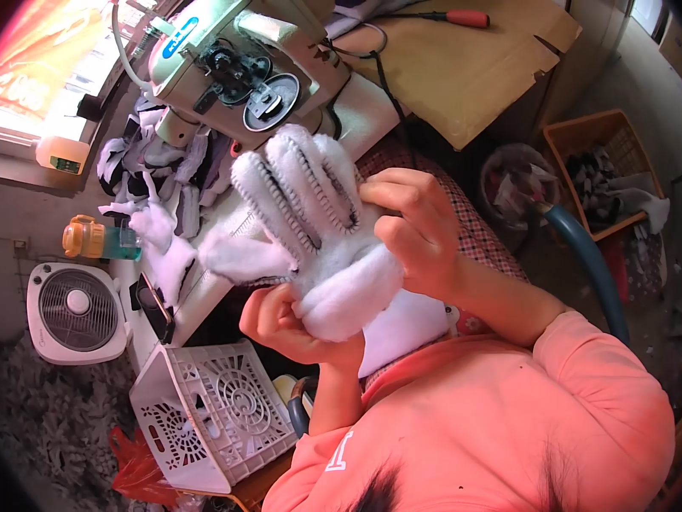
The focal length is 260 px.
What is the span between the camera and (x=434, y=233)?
0.168 metres

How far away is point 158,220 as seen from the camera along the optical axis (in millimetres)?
428

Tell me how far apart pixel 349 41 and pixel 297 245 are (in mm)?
355

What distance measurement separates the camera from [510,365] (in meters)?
0.202

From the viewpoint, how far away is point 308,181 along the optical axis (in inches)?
6.70

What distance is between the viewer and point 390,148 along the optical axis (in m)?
0.458

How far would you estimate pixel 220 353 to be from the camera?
565 millimetres

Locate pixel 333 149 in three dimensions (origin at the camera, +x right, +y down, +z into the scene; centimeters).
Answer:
(-0.6, -7.8, 18.3)

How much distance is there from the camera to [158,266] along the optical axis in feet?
1.381

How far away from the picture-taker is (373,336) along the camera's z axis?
38.4cm

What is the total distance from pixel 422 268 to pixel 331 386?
192mm

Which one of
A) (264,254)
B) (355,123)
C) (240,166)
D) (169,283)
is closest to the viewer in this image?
(240,166)

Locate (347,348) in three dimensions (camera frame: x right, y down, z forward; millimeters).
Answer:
(6, 86, 234)

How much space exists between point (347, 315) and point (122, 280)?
0.831m

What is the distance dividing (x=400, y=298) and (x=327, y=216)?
258 millimetres

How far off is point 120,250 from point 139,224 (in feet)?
0.823

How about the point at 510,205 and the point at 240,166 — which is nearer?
the point at 240,166

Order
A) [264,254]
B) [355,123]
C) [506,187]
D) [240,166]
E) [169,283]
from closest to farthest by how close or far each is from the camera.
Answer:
[240,166] → [264,254] → [355,123] → [169,283] → [506,187]

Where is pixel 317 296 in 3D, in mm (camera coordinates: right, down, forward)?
(-17, 30, 192)

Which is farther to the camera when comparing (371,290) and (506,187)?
(506,187)

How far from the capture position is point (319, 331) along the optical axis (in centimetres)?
20.3

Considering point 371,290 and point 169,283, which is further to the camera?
point 169,283

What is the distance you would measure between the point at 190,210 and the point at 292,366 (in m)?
0.447
